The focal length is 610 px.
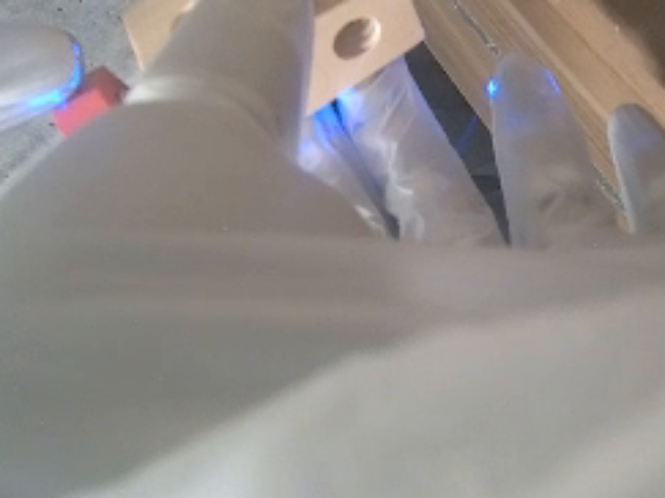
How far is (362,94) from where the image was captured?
14.4 centimetres

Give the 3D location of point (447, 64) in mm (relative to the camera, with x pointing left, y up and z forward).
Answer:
(-121, 176, 607)

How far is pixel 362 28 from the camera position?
136mm

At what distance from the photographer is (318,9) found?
127 mm

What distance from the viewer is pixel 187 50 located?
92 millimetres

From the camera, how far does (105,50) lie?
88.0 cm

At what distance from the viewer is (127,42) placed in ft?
2.894

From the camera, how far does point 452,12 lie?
16.79 inches

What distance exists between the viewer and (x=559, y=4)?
222mm

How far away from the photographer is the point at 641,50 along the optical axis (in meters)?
0.178
